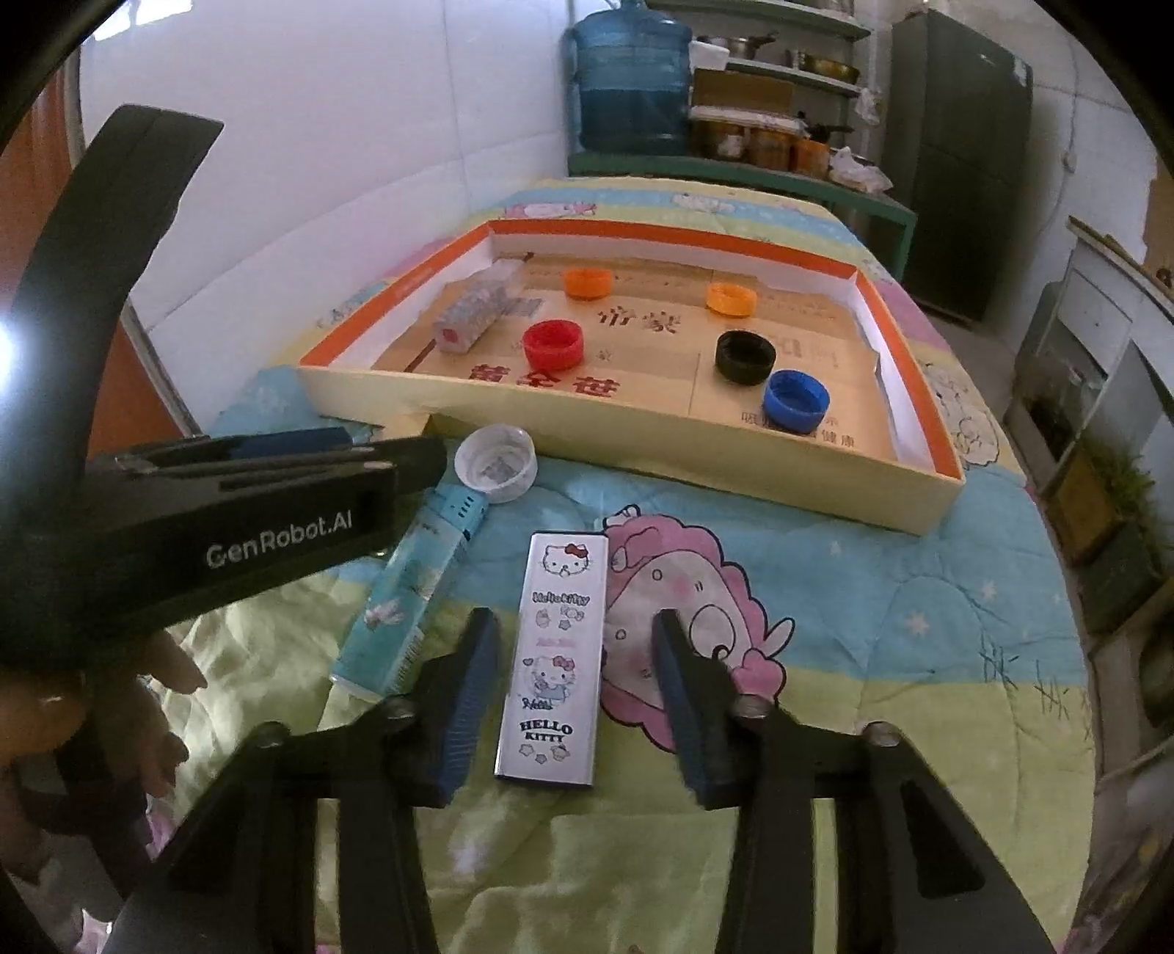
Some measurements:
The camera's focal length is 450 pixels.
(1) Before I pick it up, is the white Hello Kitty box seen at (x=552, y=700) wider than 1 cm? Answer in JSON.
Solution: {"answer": true}
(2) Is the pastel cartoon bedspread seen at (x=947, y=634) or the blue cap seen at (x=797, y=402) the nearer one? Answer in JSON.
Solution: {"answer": "pastel cartoon bedspread"}
